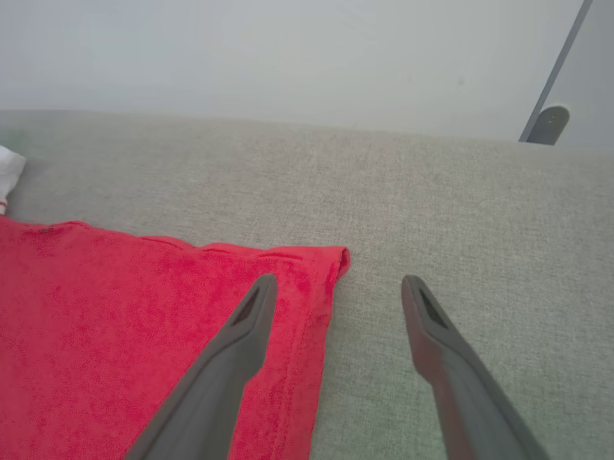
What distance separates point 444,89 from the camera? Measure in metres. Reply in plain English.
The camera sees point 444,89 at a depth of 0.397 m.
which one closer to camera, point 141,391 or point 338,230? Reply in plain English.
Depth-wise, of point 141,391 and point 338,230, the nearer is point 141,391.
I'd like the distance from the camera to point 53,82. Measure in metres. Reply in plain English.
The depth of point 53,82 is 0.559 m.
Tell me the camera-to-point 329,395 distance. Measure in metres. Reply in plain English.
Relative to the camera, point 329,395 sits at a depth of 0.156 m.
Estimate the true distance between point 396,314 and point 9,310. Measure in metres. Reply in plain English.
The direct distance between point 396,314 and point 9,310 works out to 0.239 m.
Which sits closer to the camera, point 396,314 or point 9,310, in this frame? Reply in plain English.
Between point 396,314 and point 9,310, the one more in the foreground is point 396,314.
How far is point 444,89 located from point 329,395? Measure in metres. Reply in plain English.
The Euclidean distance from point 444,89 to point 329,395 measures 0.397 m.
